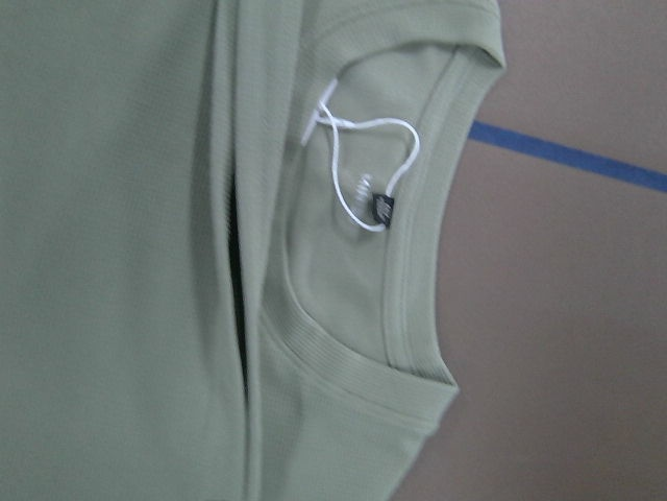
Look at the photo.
[request] What's the camera depth reading for the point at <36, 272>?
a) 0.38 meters
b) 0.21 meters
[reply] b) 0.21 meters
[request] please estimate depth for the point at <161, 122>
a) 0.47 meters
b) 0.22 meters
[reply] b) 0.22 meters
[request] please estimate depth for the point at <255, 194>
a) 0.03 meters
b) 0.06 meters
c) 0.23 meters
d) 0.12 meters
[reply] c) 0.23 meters
[request] Depth reading at the point at <351, 440>?
a) 0.38 meters
b) 0.23 meters
[reply] b) 0.23 meters
[request] Please determine how far apart the point at <150, 141> and the point at <255, 194> are.
a) 0.03 meters
b) 0.01 meters
c) 0.05 meters
[reply] c) 0.05 meters
